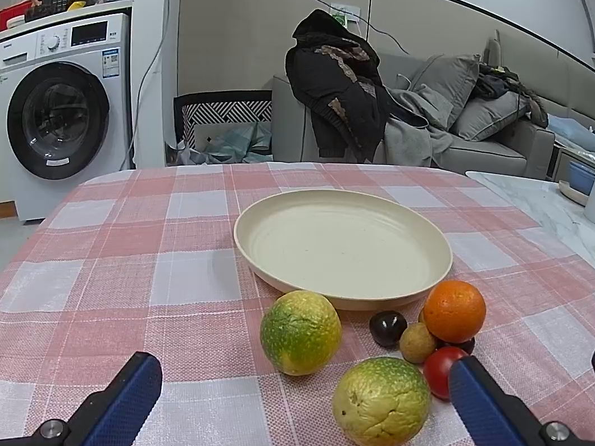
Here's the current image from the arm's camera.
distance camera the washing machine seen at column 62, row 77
Roughly 36.3 inches from the viewpoint.
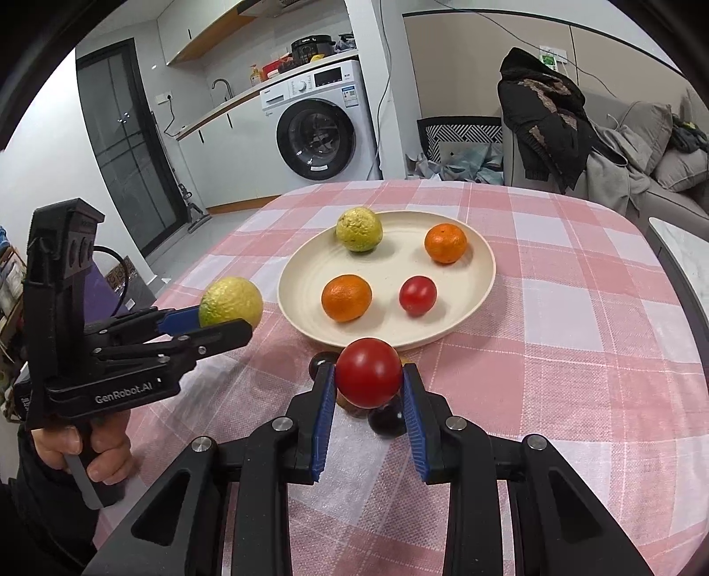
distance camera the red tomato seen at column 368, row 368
Roughly 4.2 inches from the viewpoint.
